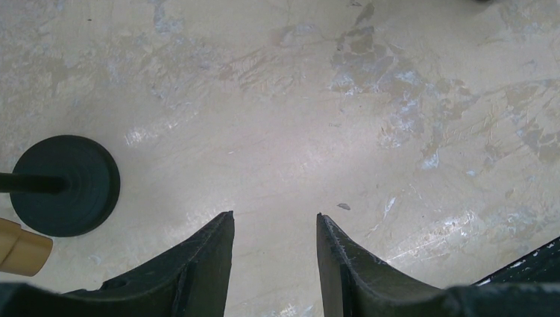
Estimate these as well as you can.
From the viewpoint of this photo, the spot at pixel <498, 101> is 36 centimeters away.
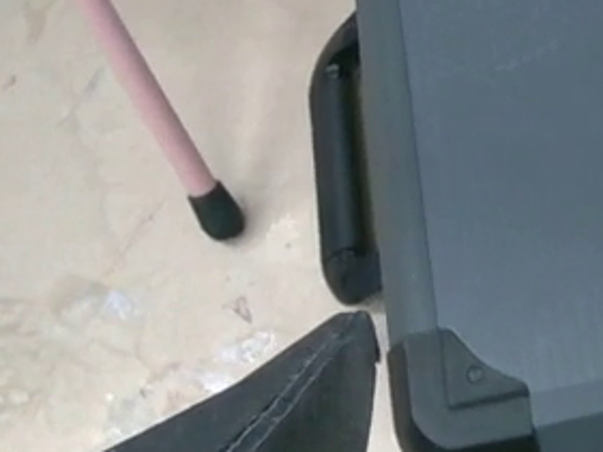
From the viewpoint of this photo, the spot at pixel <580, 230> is 29 centimeters away.
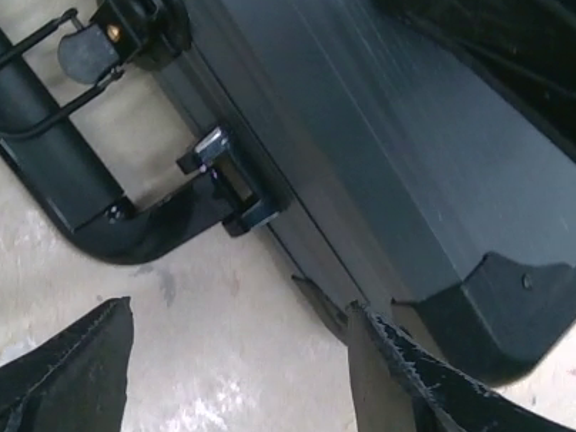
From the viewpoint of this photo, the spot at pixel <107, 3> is 18 centimeters away.
